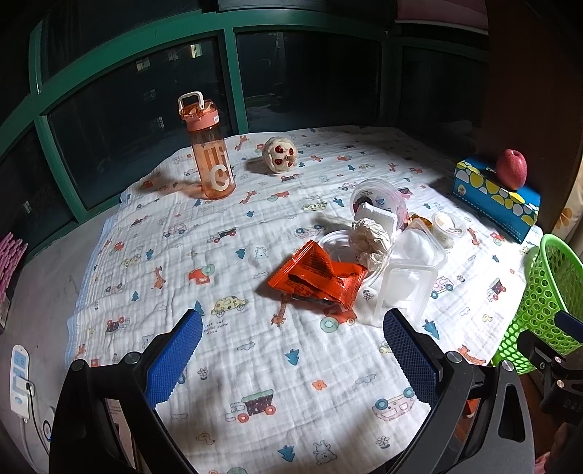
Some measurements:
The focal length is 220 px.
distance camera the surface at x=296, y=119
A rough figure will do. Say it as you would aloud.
sixty-seven centimetres
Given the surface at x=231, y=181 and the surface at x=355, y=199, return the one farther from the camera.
the surface at x=231, y=181
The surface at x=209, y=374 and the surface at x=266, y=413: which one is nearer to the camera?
the surface at x=266, y=413
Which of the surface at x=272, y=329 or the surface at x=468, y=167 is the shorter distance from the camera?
the surface at x=272, y=329
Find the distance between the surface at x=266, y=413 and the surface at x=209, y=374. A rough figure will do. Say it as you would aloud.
eight centimetres
